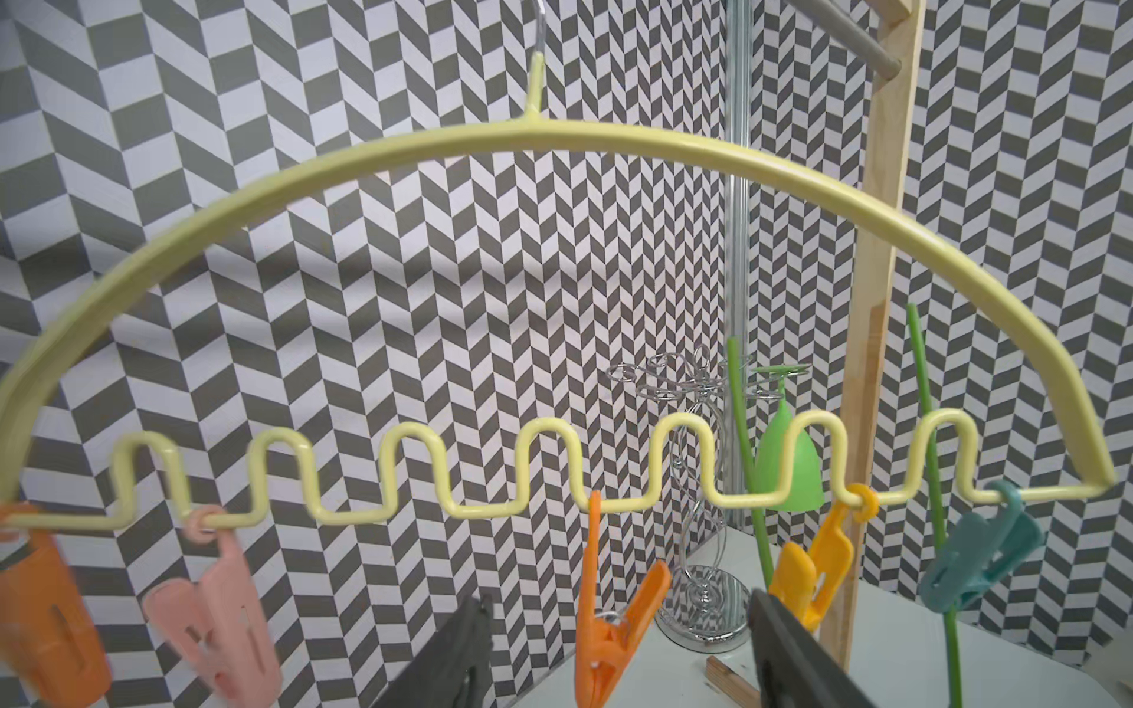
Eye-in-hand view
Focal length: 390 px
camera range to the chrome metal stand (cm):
53.5
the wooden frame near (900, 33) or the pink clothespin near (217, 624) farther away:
wooden frame
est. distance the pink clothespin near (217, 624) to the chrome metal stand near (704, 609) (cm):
54.2
